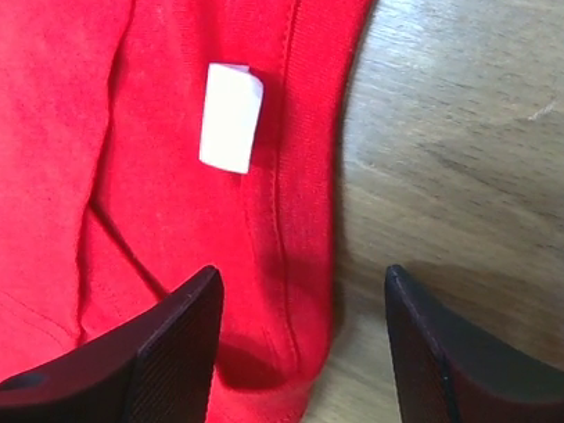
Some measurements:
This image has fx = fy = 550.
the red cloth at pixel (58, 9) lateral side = left
